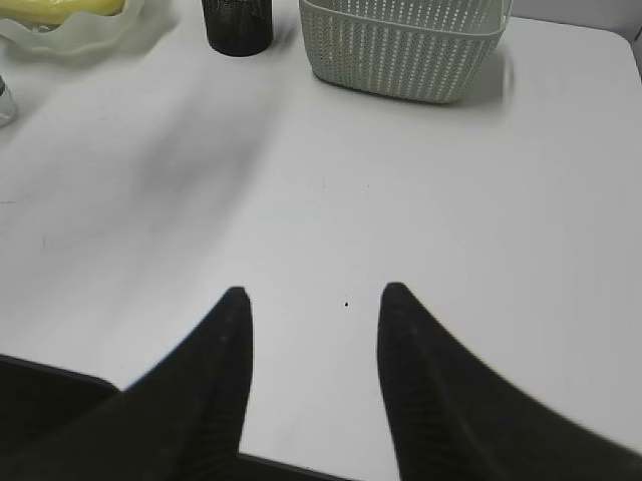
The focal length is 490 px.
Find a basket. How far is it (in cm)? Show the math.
Position in the image: (404, 49)
Edge pixels: (307, 51), (492, 51)
Size in the image = 492 - 307 = 185 px
Physical size ≈ 17.7 cm
Distance = focal length * physical size / size in the image = 490 * 17.7 / 185 = 46.9 cm
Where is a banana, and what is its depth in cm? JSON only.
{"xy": [52, 14], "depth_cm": 53.9}
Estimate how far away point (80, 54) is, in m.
0.54
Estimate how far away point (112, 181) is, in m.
0.43
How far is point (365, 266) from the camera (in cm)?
38.7
